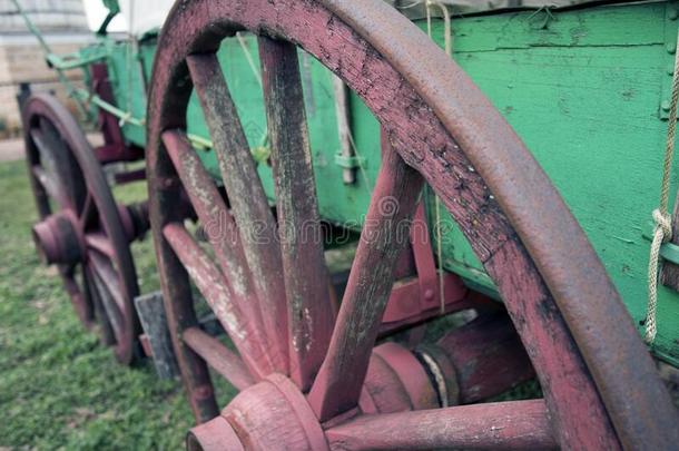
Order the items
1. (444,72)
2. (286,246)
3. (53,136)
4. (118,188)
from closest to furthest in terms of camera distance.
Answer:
(444,72), (286,246), (53,136), (118,188)

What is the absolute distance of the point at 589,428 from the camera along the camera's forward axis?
69 centimetres

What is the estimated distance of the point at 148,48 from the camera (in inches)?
106

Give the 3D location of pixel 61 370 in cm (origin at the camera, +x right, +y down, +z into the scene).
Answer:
(-130, 68, 289)

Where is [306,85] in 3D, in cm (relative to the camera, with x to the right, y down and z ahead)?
(-9, -40, 175)

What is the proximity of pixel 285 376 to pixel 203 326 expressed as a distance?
831 mm

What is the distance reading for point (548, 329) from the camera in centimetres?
71

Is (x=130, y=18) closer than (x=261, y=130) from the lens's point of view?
No

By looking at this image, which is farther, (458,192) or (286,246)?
(286,246)

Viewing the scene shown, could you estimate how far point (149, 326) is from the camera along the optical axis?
2.40m

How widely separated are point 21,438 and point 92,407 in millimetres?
286

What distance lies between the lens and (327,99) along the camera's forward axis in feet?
5.54

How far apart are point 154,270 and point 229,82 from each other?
2.31m

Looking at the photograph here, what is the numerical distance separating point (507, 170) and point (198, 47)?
0.86 metres

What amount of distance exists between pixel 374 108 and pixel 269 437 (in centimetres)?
73

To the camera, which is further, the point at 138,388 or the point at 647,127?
the point at 138,388

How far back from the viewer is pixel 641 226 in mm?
987

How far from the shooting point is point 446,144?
2.53ft

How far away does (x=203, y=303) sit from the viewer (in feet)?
11.6

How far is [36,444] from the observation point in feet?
7.89

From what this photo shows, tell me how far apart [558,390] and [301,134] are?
0.68m

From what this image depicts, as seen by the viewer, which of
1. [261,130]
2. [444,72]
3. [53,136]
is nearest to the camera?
[444,72]

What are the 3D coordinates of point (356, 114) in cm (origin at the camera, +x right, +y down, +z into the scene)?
(4, -28, 155)
